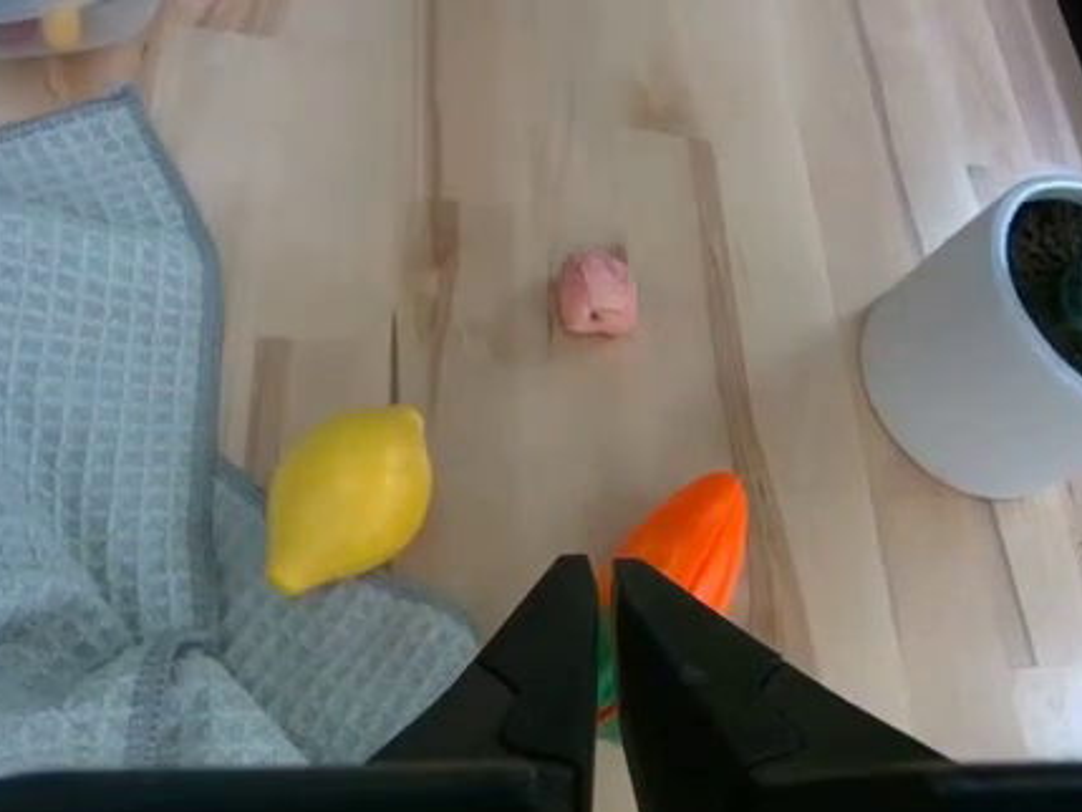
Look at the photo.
Prompt: Would you mind estimating how wide the yellow lemon at x=349, y=490 is? Give it in m.
Response: 0.044 m

Prompt: I want the one farther from the camera, the white pot at x=997, y=417 or the grey cloth at x=11, y=609.
Response: the white pot

Prompt: i need the depth for the toy carrot at x=689, y=538
Give it in m.
Response: 0.241 m

